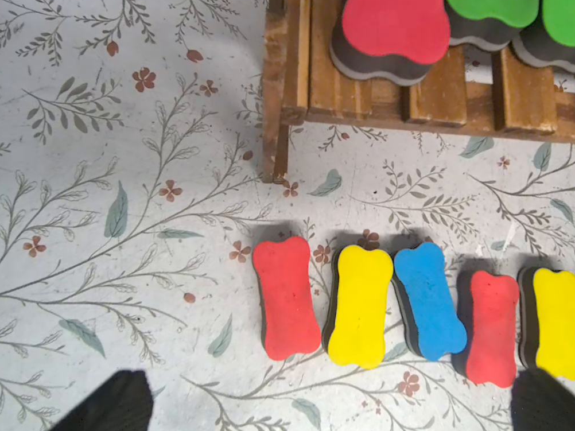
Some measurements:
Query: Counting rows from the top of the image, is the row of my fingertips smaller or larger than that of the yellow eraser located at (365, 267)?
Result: The row number is larger for the fingertips.
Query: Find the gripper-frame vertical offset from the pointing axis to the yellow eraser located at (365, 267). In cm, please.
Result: The gripper's vertical error to the yellow eraser located at (365, 267), expressed in its own frame, is 8.4 centimeters down.
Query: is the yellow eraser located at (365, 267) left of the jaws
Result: no
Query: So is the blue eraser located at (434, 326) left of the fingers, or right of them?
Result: From the hand's current position, the blue eraser located at (434, 326) is to the right.
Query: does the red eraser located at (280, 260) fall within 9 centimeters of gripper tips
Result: no
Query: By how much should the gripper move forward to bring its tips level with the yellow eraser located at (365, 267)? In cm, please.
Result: Along the gripper's pointing direction, the yellow eraser located at (365, 267) lies ahead of the fingertips by 14.3 centimeters.
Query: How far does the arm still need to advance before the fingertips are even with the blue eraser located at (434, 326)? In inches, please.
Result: Looking down the gripper's axis, the fingertips are behind the blue eraser located at (434, 326) by 5.0 inches.
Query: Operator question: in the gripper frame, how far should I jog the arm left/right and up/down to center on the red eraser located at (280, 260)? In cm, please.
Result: To center the red eraser located at (280, 260) on the tool axis, the gripper moves 2.8 centimeters left and 7.4 centimeters down.
